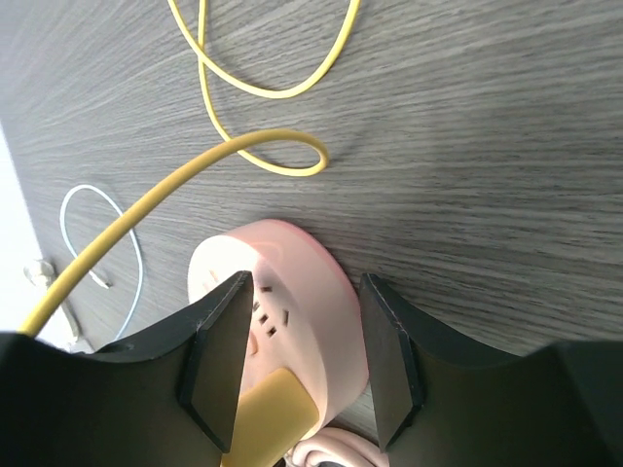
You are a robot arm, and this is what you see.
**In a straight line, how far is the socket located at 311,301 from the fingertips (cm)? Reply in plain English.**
I estimate 1 cm.

